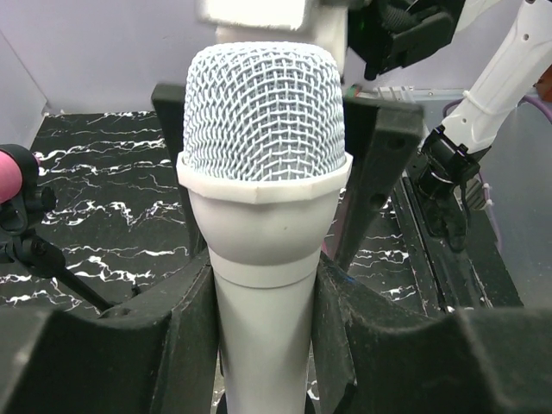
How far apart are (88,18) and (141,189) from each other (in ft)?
1.066

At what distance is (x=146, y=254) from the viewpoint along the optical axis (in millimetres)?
556

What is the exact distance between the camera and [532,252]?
1.862 ft

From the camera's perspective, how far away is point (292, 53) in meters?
0.074

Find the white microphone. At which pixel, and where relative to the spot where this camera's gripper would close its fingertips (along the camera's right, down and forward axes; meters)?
[259,251], offset (-0.001, -0.008, -0.063)

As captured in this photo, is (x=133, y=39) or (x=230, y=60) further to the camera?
(x=133, y=39)

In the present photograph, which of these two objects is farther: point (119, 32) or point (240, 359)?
point (119, 32)

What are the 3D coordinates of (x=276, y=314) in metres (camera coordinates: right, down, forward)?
(0.002, 0.032, 0.104)

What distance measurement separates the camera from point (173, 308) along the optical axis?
77mm

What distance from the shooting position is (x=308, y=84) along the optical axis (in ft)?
0.245

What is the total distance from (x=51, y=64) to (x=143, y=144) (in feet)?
0.814

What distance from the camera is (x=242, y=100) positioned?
0.073m

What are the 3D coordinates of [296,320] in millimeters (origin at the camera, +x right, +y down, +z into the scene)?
(9, 36, 110)

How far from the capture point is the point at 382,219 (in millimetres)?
600

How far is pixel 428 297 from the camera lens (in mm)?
525

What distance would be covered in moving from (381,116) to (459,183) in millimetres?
477

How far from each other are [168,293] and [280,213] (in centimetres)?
3.7

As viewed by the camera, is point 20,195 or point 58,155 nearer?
point 20,195
